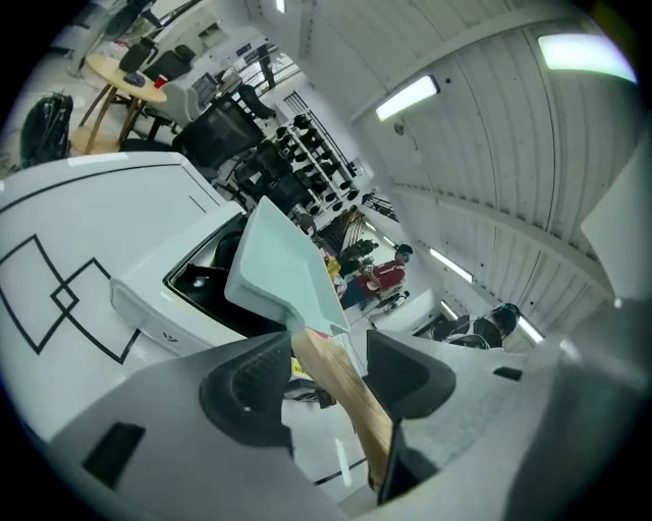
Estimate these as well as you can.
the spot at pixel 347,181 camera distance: 283.5 centimeters
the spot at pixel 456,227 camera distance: 232.2 centimeters
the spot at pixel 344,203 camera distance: 312.1 centimeters
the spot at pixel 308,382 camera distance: 16.0 centimeters
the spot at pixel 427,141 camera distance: 169.2 centimeters
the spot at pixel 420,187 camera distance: 266.0 centimeters
